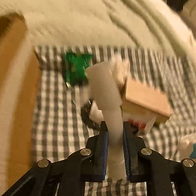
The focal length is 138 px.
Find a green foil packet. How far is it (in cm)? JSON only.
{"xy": [76, 68], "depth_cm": 27.9}
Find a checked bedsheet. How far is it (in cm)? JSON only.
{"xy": [57, 107], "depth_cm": 25.6}
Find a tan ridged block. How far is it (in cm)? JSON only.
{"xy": [147, 99], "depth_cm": 26.1}
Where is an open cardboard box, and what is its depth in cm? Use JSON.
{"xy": [7, 80], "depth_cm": 11.7}
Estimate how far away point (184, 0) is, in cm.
132.5
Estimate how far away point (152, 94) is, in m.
0.28
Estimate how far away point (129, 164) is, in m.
0.07
